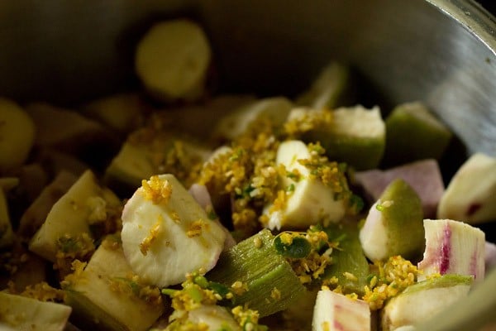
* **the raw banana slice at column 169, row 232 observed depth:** 29.0 cm
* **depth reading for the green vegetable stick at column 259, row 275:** 29.0 cm
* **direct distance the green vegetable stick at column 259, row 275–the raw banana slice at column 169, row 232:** 2.9 cm
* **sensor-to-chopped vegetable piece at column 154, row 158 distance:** 34.1 cm
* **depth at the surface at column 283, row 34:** 36.8 cm
